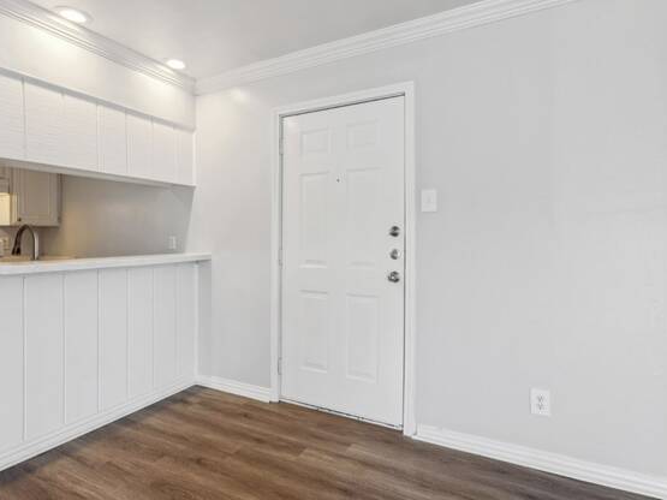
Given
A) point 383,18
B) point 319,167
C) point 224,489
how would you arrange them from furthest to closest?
1. point 319,167
2. point 383,18
3. point 224,489

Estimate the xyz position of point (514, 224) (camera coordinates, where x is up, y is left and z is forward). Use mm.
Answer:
(138, -969, 2156)

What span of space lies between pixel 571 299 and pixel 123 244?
11.5 feet

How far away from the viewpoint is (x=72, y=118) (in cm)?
237

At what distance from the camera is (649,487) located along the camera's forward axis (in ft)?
6.17

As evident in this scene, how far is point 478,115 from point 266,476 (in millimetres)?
2216

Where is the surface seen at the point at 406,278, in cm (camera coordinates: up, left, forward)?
(-17, -44, 243)

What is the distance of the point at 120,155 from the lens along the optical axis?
8.83 ft

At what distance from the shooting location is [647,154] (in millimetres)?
1895

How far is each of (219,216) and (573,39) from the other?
250 centimetres

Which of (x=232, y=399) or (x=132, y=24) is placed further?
(x=232, y=399)

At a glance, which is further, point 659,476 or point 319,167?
point 319,167

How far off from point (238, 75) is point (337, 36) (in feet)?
2.89

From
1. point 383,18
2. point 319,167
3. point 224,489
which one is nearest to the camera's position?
point 224,489

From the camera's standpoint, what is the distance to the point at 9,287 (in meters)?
2.00

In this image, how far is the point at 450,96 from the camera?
2.31 metres

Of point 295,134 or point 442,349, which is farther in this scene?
point 295,134

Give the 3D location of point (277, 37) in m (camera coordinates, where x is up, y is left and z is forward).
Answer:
(1.35, 0.36, 2.53)

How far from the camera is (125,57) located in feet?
8.73

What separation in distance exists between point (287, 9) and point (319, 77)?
559 millimetres

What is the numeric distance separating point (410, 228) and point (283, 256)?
38.7 inches

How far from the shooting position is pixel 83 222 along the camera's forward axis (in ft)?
13.0

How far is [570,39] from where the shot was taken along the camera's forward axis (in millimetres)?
2032
